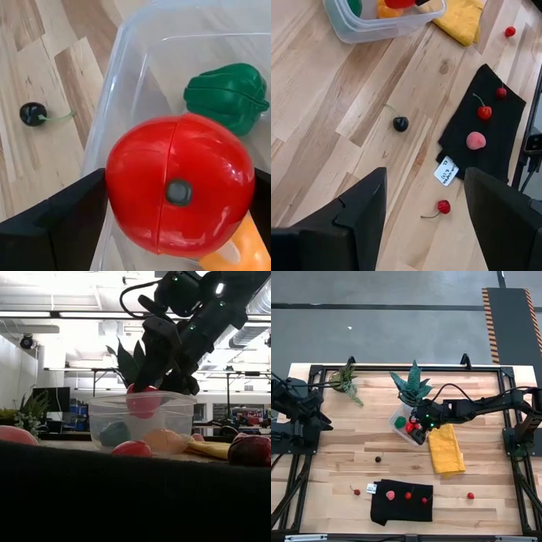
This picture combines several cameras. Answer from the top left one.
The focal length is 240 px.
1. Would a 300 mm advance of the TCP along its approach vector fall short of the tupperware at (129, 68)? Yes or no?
No
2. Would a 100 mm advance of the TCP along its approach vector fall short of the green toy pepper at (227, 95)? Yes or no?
No
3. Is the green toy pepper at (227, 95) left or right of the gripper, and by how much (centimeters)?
Roughly 3.4 cm to the right.
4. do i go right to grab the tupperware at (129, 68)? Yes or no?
No
